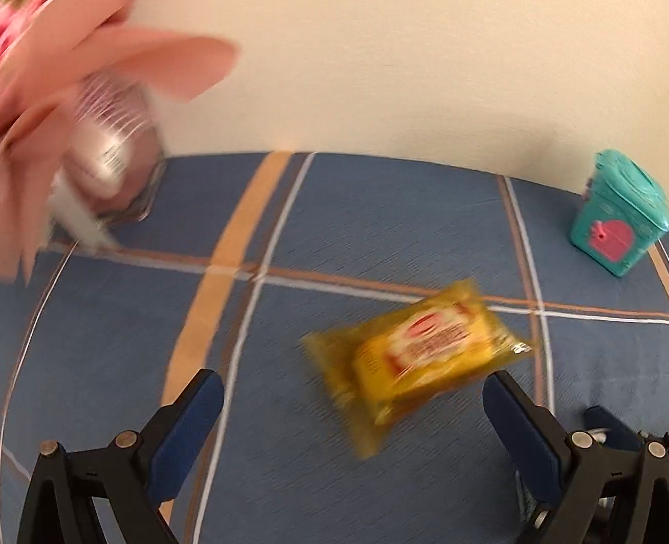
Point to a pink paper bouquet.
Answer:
[30, 101]

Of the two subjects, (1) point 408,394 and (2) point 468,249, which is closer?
(1) point 408,394

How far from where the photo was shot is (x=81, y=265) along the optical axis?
243 mm

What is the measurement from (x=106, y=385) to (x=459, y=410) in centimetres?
24.6

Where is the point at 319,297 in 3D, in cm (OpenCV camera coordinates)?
(-1.0, 1.7, 21.0)

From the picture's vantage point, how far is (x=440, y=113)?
10.17 inches

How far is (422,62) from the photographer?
0.728 ft

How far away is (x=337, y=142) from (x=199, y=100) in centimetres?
15.7

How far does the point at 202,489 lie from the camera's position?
0.468ft

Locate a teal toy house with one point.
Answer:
(619, 216)

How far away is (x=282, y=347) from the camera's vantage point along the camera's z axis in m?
0.192

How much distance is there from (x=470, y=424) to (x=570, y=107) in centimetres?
29.7

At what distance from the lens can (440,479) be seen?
14.2 centimetres

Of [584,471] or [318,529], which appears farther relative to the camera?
[318,529]

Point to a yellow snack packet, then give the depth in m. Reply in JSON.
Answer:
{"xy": [416, 354], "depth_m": 0.143}

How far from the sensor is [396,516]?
0.133m

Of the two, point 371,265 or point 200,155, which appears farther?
point 200,155

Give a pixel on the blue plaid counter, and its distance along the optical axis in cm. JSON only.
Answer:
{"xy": [393, 219], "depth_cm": 24.5}

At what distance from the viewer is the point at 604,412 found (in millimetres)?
128

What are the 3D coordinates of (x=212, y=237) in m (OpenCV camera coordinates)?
(-0.101, -0.029, 0.246)

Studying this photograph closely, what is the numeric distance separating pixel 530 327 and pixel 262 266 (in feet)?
0.650
